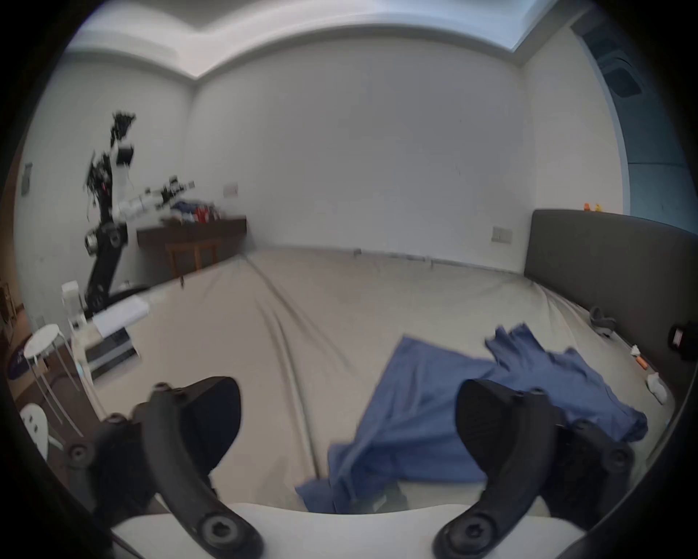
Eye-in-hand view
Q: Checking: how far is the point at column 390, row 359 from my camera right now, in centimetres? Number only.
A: 40.4
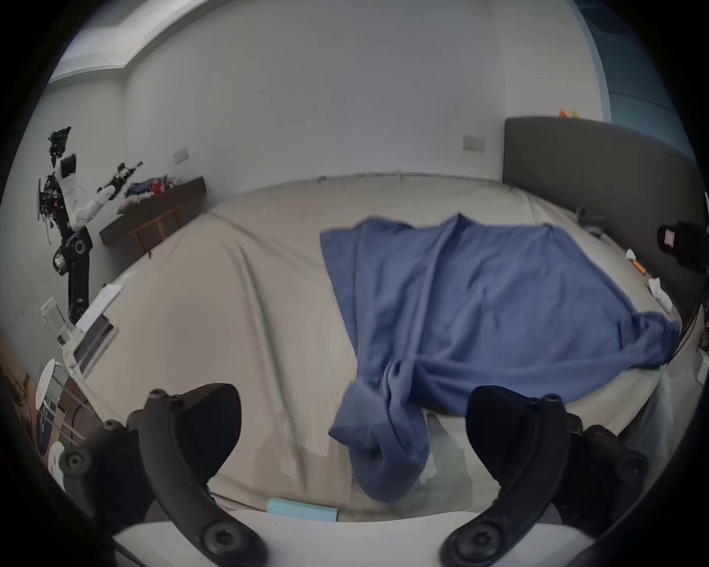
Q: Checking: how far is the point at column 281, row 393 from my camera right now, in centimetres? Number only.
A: 18.8
